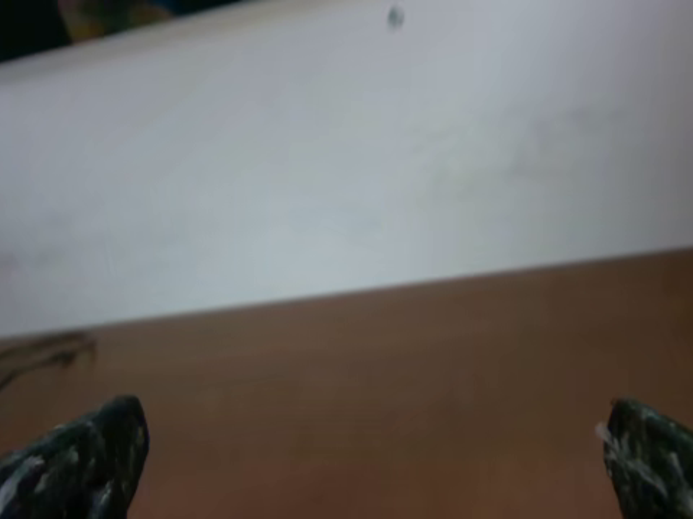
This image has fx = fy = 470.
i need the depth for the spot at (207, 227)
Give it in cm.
The spot at (207, 227) sits about 67.1 centimetres away.
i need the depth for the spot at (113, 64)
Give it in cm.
The spot at (113, 64) sits about 60.5 centimetres away.
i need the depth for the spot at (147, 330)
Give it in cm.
The spot at (147, 330) sits about 70.8 centimetres away.
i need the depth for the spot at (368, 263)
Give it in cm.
The spot at (368, 263) sits about 65.2 centimetres away.
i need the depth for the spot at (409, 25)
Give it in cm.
The spot at (409, 25) sits about 53.1 centimetres away.
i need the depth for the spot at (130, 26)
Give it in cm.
The spot at (130, 26) sits about 59.5 centimetres away.
